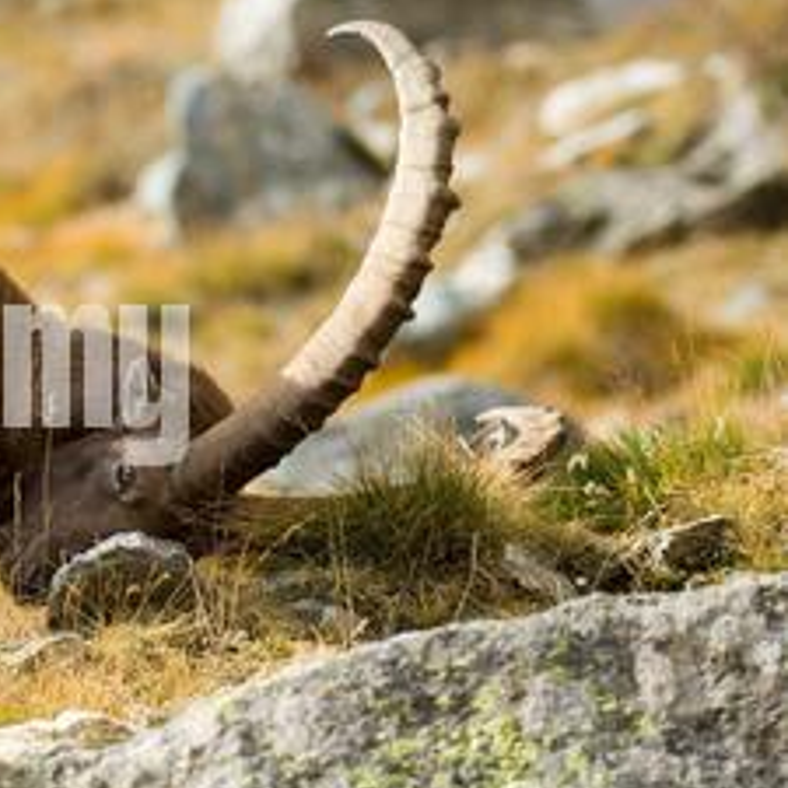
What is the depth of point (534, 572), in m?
9.242
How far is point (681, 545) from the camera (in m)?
9.203
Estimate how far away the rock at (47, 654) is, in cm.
855.5
